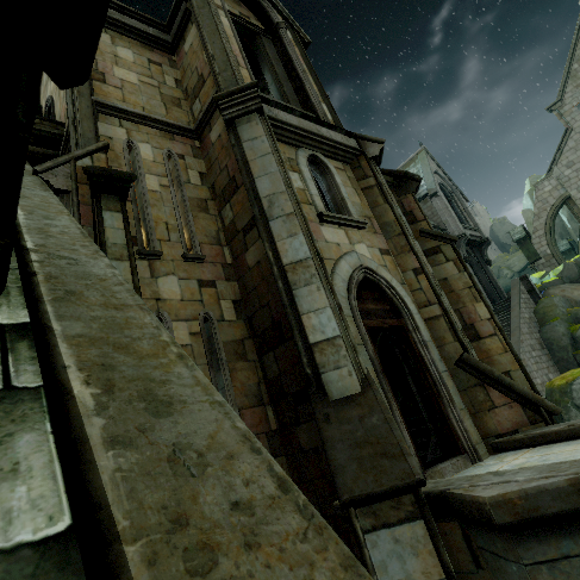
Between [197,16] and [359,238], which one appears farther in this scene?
[197,16]

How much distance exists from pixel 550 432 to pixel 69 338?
782cm

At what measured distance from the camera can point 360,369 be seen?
5.79 metres

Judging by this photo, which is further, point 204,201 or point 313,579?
point 204,201

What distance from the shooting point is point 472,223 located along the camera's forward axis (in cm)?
3259

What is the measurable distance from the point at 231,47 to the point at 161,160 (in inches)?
131

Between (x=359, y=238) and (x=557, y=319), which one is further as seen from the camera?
(x=557, y=319)

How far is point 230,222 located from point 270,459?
7.61 metres

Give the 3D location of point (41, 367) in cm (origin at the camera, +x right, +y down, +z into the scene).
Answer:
(-111, 34, 161)

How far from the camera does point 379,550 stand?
4.44 metres

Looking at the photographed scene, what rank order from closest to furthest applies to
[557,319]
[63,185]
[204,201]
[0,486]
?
[0,486], [63,185], [204,201], [557,319]

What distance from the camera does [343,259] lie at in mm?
7736

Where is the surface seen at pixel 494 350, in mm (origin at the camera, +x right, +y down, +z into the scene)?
(5036, 1483, 10044)

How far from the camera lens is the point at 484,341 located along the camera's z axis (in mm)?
10152

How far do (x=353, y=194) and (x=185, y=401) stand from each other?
8697mm

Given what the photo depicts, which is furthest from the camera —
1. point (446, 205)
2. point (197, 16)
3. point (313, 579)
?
point (446, 205)

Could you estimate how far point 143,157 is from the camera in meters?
8.30

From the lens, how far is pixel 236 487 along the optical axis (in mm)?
1149

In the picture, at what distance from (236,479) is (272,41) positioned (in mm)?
14247

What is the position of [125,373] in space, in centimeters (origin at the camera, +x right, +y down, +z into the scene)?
(-68, 34, 153)

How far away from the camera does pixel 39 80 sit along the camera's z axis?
1223 mm

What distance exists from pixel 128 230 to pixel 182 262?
1.39 m

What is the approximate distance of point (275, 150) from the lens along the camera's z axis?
7384mm
